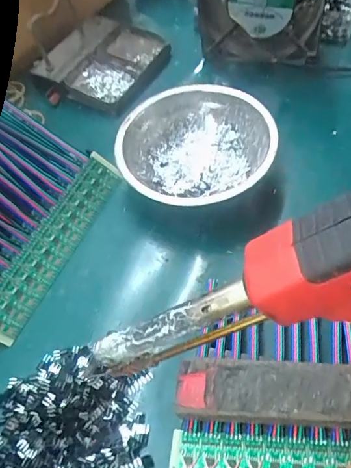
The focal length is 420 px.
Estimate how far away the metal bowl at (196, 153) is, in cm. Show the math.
Endpoints: (114, 146), (278, 146)
Actual size ≈ 13.6 cm
Apparent size = 278 − 114 = 164 px
Depth = focal length × actual size / apparent size = 420 × 13.6 / 164 = 34.8 cm
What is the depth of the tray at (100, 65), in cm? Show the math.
Endpoints: (31, 73), (170, 46)
Actual size ≈ 14.8 cm
Apparent size = √((170 − 31)² + (73 − 46)²) = 142 px
Depth = focal length × actual size / apparent size = 420 × 14.8 / 142 = 43.8 cm
